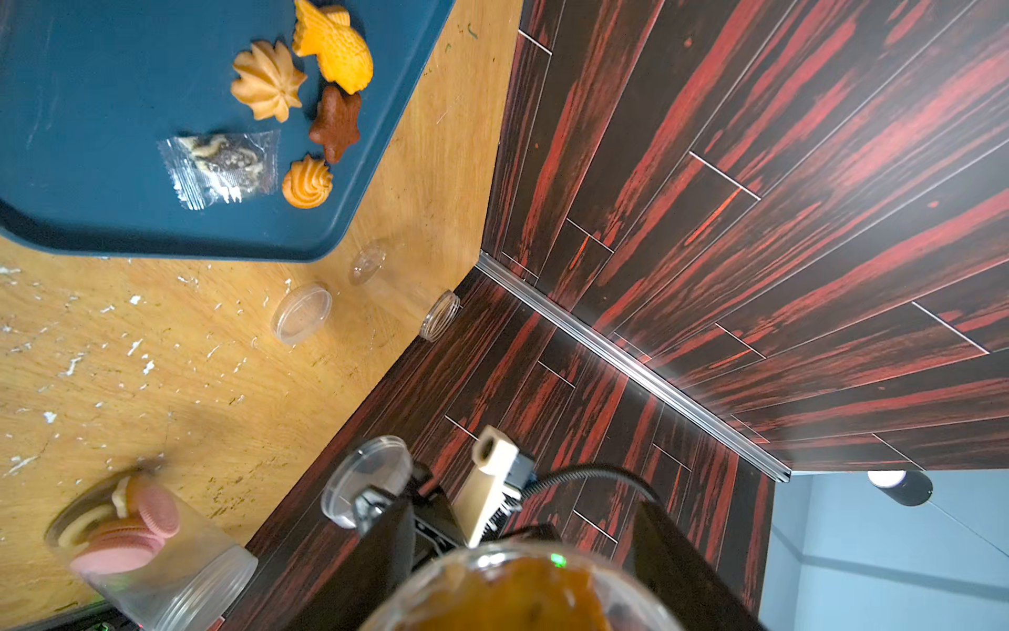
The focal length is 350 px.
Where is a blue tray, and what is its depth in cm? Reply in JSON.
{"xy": [117, 75], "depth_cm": 16.0}
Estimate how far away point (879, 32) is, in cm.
31.3
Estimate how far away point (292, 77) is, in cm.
22.0
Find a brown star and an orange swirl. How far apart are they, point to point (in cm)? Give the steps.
Brown star: at (334, 132), depth ≈ 26.0 cm
Orange swirl: at (310, 178), depth ≈ 27.4 cm
Gap in the image plane ≈ 3.7 cm
Depth gap = 27.4 - 26.0 = 1.4 cm
Total distance = sqrt(gap in the image plane^2 + depth gap^2) = sqrt(3.7^2 + 1.4^2) = 4.0 cm
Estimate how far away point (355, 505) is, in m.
0.28
